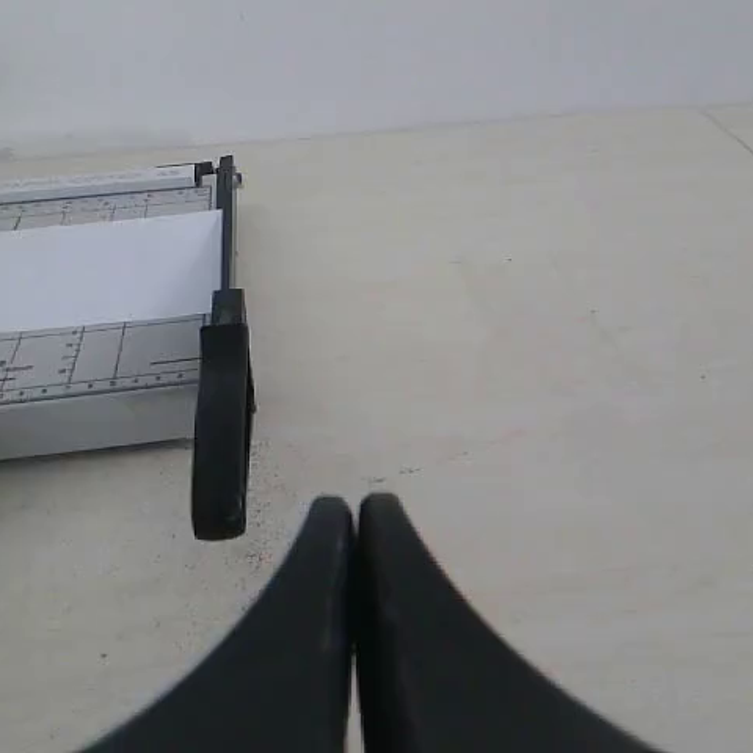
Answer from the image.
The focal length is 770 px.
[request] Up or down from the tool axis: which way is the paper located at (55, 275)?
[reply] In the gripper's own frame, the vertical direction toward the paper located at (55, 275) is down.
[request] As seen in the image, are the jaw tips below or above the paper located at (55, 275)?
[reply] The jaw tips appear below the paper located at (55, 275) in the image.
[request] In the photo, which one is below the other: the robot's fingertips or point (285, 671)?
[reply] Point (285, 671) appears below the robot's fingertips in the photo.
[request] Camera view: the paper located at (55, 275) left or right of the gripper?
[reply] Should be left.
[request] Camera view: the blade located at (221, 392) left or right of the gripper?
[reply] Should be left.
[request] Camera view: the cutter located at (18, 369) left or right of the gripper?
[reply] Should be left.
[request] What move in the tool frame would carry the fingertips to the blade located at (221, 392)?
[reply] Measured from the fingertips in gripper coordinates, the blade located at (221, 392) lies 0.049 m left, 0.047 m down and 0.167 m forward.
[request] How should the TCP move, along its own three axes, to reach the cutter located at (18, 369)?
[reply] Move 0.153 m left, 0.063 m down and 0.231 m forward.
